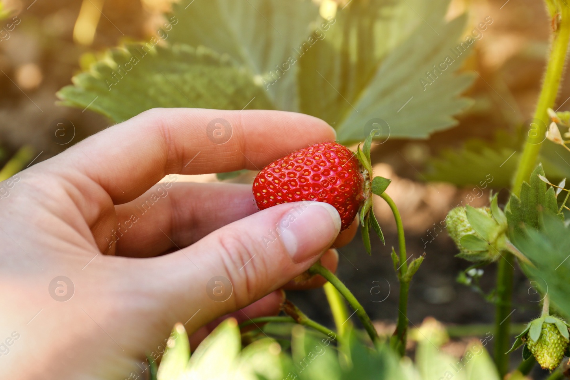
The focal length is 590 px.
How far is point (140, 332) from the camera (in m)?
0.172
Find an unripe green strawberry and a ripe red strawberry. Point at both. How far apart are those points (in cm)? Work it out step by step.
Unripe green strawberry: pixel (478, 231), depth ≈ 17.8 cm
Ripe red strawberry: pixel (315, 180), depth ≈ 19.2 cm
Difference across the image ≈ 5.1 cm
Depth difference = 19.2 - 17.8 = 1.4 cm
Straight-line distance = sqrt(difference across the image^2 + depth difference^2) = sqrt(5.1^2 + 1.4^2) = 5.3 cm
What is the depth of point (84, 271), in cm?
17.0
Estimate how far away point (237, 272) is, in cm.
18.3
